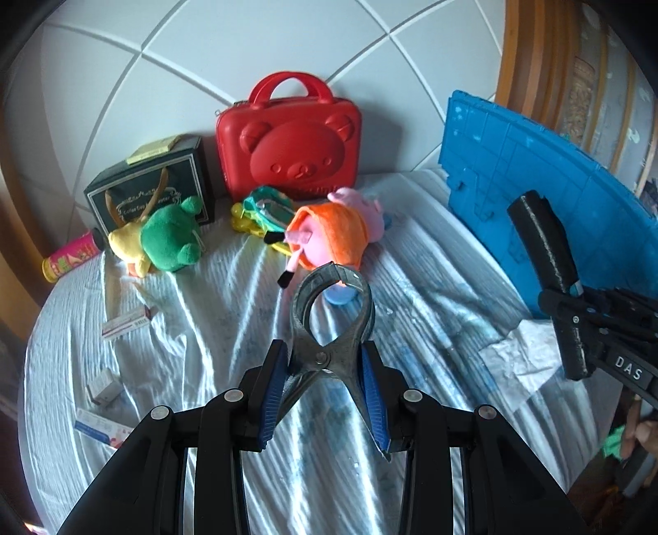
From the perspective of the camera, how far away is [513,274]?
0.381 m

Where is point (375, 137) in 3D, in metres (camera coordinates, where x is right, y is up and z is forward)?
(0.141, 0.399, 0.616)

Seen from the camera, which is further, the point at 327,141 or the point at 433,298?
the point at 327,141

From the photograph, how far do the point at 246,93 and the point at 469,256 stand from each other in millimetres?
590

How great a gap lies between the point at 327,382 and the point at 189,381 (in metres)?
0.176

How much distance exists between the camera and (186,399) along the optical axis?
9.87 inches

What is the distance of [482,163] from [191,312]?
1.843ft

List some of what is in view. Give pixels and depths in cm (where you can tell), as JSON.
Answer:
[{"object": "grey metal spring clamp", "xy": [329, 313], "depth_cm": 35.6}, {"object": "black box", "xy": [164, 185], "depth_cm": 38.2}, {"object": "pink tube", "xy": [69, 259]}, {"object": "blue plastic crate", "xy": [514, 165], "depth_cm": 29.1}, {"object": "green plush", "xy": [168, 239], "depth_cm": 35.6}, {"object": "red bear case", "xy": [287, 148], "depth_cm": 41.0}]

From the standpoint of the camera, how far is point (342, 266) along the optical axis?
158 mm

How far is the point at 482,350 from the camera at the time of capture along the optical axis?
313 mm

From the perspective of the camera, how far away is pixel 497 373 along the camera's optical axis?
285 millimetres

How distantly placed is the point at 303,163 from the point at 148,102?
1.285 ft

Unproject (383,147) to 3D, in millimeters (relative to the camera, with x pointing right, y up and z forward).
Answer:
(170, 385, 649)

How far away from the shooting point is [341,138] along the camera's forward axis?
439mm

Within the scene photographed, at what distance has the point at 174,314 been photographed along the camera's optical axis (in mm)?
343

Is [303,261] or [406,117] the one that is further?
[406,117]

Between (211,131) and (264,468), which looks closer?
(264,468)

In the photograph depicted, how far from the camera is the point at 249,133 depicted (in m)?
0.369
